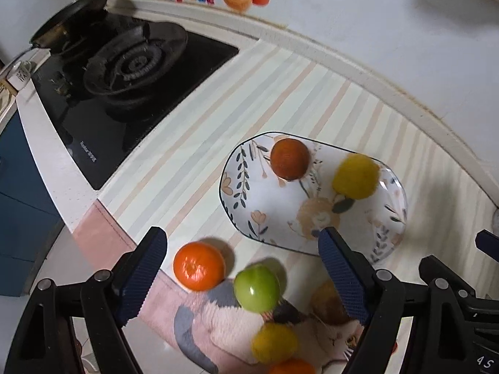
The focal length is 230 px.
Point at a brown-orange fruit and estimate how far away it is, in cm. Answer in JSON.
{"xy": [290, 159], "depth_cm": 27.6}
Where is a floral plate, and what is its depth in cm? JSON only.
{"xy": [383, 240], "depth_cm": 26.2}
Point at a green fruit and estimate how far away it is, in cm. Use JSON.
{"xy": [256, 288], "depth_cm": 22.1}
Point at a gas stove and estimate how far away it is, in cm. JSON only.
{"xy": [129, 71], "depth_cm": 41.1}
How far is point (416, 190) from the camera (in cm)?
30.1
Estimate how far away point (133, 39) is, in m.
0.437
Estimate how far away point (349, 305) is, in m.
0.070
